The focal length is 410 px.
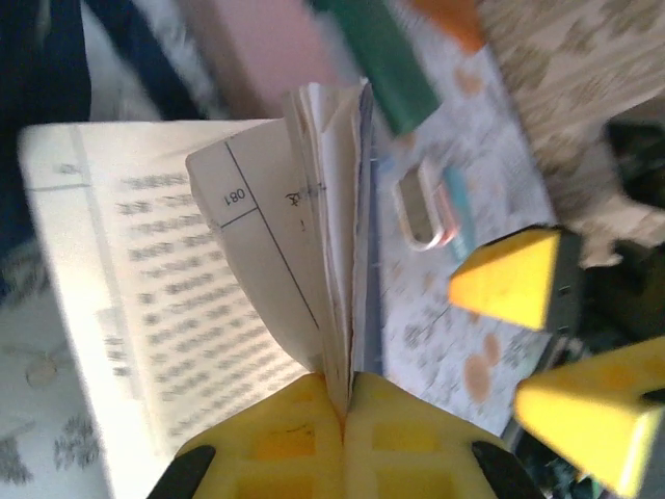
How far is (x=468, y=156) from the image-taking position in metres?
0.425

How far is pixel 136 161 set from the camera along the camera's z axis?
0.154 metres

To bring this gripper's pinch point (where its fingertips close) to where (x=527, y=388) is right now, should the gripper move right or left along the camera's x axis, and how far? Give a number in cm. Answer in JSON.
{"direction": "right", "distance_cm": 6.1}

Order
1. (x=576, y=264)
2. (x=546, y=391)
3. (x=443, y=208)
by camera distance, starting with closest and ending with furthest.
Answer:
1. (x=546, y=391)
2. (x=576, y=264)
3. (x=443, y=208)

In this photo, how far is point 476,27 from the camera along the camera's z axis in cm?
50.3

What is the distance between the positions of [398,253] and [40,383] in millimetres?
221

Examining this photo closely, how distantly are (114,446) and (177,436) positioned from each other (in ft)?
0.069

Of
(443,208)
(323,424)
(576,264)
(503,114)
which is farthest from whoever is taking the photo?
(503,114)

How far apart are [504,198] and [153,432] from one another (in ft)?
1.408

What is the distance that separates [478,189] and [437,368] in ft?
0.686

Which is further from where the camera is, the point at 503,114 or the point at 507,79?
the point at 507,79

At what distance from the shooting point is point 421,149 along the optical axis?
360 millimetres

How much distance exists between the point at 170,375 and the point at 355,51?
261 millimetres

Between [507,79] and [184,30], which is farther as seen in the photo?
[507,79]

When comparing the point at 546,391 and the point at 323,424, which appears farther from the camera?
the point at 546,391

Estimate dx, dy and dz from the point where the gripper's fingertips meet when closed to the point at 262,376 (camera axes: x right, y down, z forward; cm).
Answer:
(-3.3, 1.9, 7.8)

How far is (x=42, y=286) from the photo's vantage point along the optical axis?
0.473 feet

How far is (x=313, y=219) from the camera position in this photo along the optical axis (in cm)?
8.1

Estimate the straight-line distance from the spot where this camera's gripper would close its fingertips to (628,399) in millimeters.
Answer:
85

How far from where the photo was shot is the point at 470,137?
17.41 inches

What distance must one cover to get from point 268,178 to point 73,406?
0.108 m

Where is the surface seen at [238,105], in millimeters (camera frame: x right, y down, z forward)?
(-51, -76, 212)

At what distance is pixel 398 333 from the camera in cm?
27.3

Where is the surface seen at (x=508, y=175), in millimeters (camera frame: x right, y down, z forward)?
(211, -92, 494)

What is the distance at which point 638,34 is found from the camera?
50.2 cm

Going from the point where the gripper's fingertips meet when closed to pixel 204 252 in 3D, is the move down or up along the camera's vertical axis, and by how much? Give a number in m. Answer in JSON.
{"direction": "up", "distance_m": 0.034}

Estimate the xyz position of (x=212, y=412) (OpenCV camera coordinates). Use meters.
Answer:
(-0.049, 0.065, 0.160)
